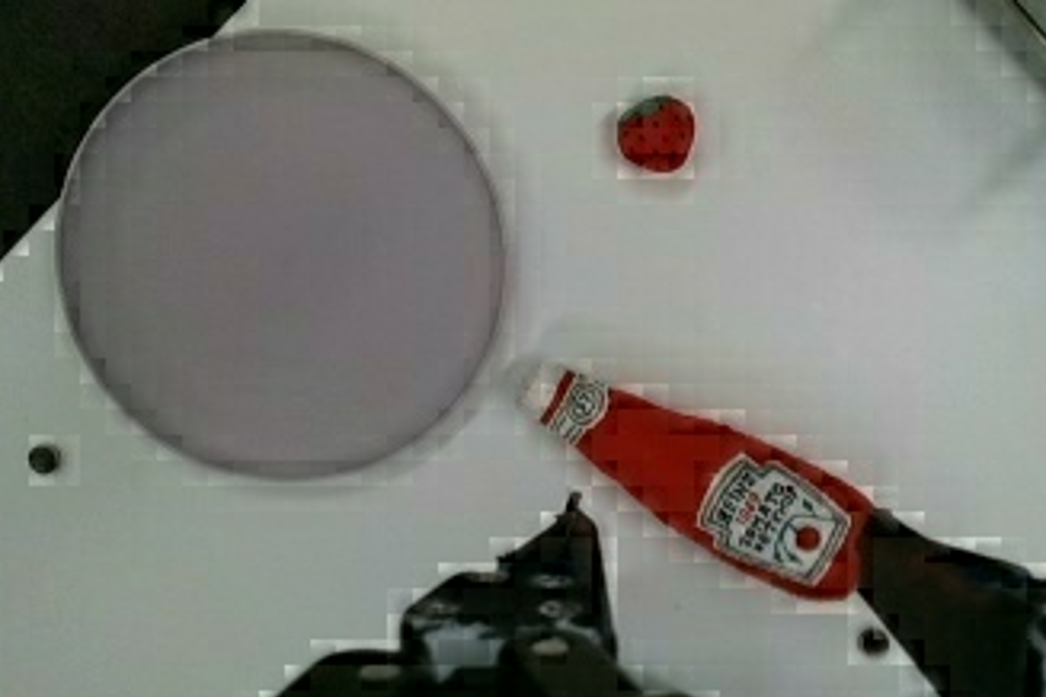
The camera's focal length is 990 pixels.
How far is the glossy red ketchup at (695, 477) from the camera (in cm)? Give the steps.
True size ≈ 5.6 cm
Opposite edges: (673, 524), (721, 427)
Size in pixels = √((721 - 673)² + (524 - 427)²) = 108 px
Depth = focal length × true size / size in pixels = 990 × 5.6 / 108 = 51.3 cm
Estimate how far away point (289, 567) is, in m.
0.528
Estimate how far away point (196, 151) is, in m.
0.490
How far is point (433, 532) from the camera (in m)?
0.529
